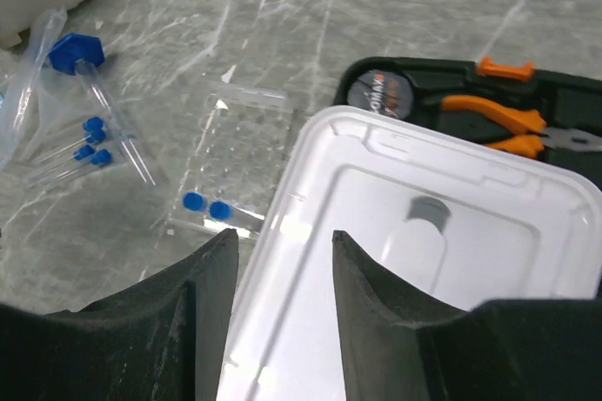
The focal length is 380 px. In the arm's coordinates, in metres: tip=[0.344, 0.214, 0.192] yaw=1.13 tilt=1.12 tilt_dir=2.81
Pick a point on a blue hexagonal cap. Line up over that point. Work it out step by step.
Blue hexagonal cap: at (75, 49)
Spot straight below the gripper: (339, 261)
Offset right in the picture ~ -0.252 m
Offset up in the picture ~ 0.205 m
Picture right, in the arm's axes = (cos(yaw), sin(yaw)) = (cos(1.13), sin(1.13)) = (0.427, 0.904)
Picture up, in the arm's axes = (-sin(yaw), cos(yaw)) = (-0.904, 0.427)
Move = offset right * picture right + offset up * picture up = -0.252 * (0.427, 0.904) + 0.205 * (-0.904, 0.427) = (-0.293, -0.140) m
Goal = tip + move = (0.344, 0.214) + (-0.293, -0.140) = (0.051, 0.074) m
Distance to move = sqrt((-0.293)**2 + (-0.140)**2) = 0.325 m
Already lined up (within 0.02 m)? 0.325 >= 0.02, so no
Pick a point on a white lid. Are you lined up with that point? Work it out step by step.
White lid: at (444, 244)
Spot straight below the gripper: (339, 261)
Offset right in the picture ~ 0.082 m
Offset up in the picture ~ 0.010 m
Picture right, in the arm's axes = (cos(yaw), sin(yaw)) = (cos(1.13), sin(1.13)) = (0.427, 0.904)
Picture up, in the arm's axes = (-sin(yaw), cos(yaw)) = (-0.904, 0.427)
Move = offset right * picture right + offset up * picture up = 0.082 * (0.427, 0.904) + 0.010 * (-0.904, 0.427) = (0.026, 0.078) m
Goal = tip + move = (0.344, 0.214) + (0.026, 0.078) = (0.370, 0.292) m
Distance to move = sqrt(0.026**2 + 0.078**2) = 0.082 m
Lined up (within 0.02 m)? 0.082 >= 0.02, so no
